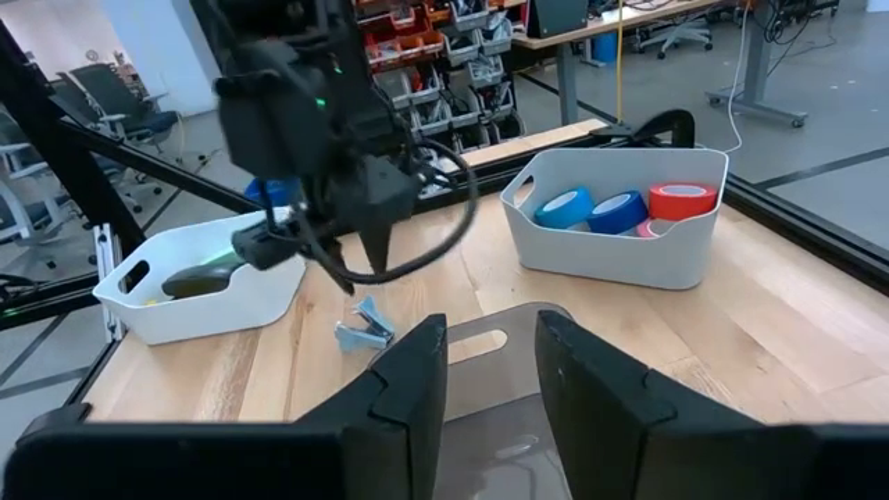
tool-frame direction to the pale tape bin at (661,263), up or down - Down.
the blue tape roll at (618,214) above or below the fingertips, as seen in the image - Above.
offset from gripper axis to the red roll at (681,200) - Right 0.215 m, down 0.049 m.
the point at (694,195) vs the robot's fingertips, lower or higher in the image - Higher.
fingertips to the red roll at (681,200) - 0.392 m.
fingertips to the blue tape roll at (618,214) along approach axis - 0.350 m.
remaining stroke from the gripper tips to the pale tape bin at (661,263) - 0.266 m.
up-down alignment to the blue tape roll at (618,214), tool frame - Down 0.070 m.
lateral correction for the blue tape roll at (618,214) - Right.
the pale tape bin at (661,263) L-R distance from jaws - Right 0.177 m.
